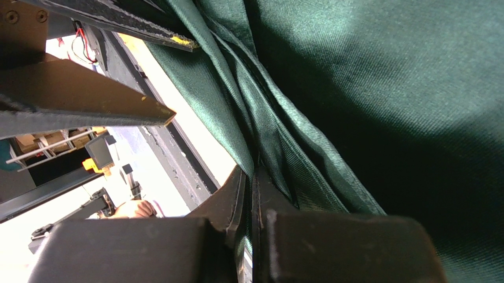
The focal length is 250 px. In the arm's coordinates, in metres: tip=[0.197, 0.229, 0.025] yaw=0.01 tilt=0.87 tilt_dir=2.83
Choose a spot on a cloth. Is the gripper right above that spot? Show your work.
Cloth: pixel (341, 89)
Going straight down, the gripper lands at: (266, 158)
Offset right in the image ~ 0.041 m
Offset up in the image ~ 0.061 m
Image right, in the arm's axes = (cos(yaw), sin(yaw)) = (cos(0.01), sin(0.01)) = (1.000, 0.010)
Image up, in the arm's axes = (-sin(yaw), cos(yaw)) = (-0.010, 1.000)
Move = offset right * image right + offset up * image up = 0.041 * (1.000, 0.010) + 0.061 * (-0.010, 1.000) = (0.040, 0.061) m
Goal = tip + move = (0.197, 0.229) + (0.040, 0.061) = (0.237, 0.290) m
Length of the move = sqrt(0.040**2 + 0.061**2) = 0.073 m
Lined up (within 0.02 m)? 0.073 >= 0.02, so no
